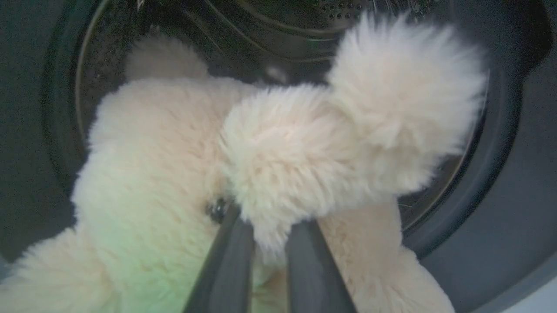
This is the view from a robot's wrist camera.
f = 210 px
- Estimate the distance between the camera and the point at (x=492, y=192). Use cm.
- Approximately 14.4cm.
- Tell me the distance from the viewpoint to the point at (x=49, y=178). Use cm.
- Approximately 12.2cm.
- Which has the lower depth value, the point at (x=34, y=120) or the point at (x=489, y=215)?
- The point at (x=34, y=120).
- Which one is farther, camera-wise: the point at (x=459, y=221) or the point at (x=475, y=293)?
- The point at (x=459, y=221).
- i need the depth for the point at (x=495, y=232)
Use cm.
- Approximately 13.9cm.
